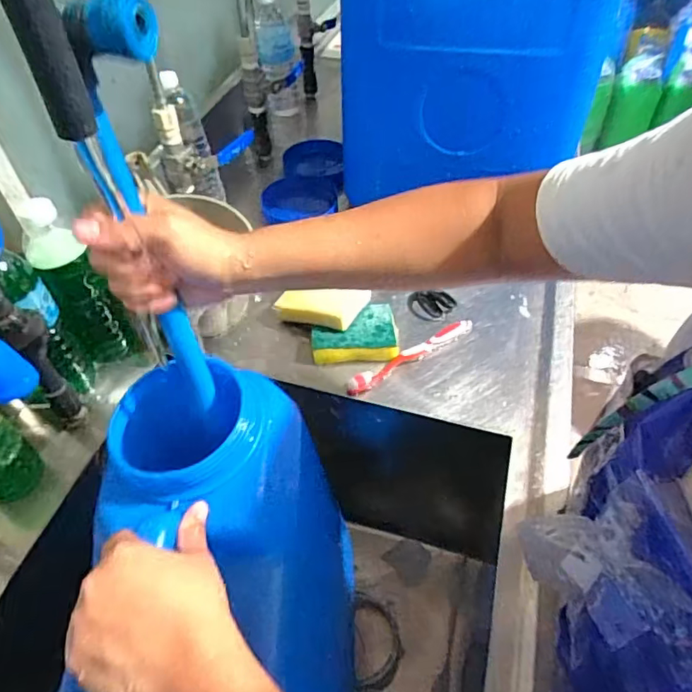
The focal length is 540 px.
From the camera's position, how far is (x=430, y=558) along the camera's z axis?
831 millimetres

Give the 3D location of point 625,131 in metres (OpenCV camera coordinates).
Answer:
(1.182, -0.908, 2.230)

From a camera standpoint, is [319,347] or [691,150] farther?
[319,347]

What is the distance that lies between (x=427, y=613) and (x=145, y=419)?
0.532m

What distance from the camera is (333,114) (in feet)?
3.456

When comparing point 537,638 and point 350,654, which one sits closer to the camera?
point 537,638

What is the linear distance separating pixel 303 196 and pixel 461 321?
13.61 inches

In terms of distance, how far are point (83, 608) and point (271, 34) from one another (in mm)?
934

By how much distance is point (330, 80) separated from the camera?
3.834 feet

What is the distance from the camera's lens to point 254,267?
0.391 m

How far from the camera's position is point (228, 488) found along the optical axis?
412 mm

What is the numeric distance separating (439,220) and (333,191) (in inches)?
19.11

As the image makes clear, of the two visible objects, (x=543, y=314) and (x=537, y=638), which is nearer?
(x=537, y=638)

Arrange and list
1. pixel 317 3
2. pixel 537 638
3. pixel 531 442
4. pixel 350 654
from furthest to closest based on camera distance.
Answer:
pixel 317 3 → pixel 350 654 → pixel 531 442 → pixel 537 638

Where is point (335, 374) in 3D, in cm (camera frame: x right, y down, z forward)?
(-1.2, 3.4, 63.4)

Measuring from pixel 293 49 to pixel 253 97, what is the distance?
0.669ft

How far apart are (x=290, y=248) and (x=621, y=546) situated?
0.914 feet

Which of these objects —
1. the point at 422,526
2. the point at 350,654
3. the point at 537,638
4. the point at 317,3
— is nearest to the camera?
the point at 537,638

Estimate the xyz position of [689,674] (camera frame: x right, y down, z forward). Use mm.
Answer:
(137, 131, 213)

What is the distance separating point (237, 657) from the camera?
0.949 feet

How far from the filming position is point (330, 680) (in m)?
0.701

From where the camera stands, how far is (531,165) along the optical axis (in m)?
0.723

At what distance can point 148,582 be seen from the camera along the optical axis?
1.022 ft
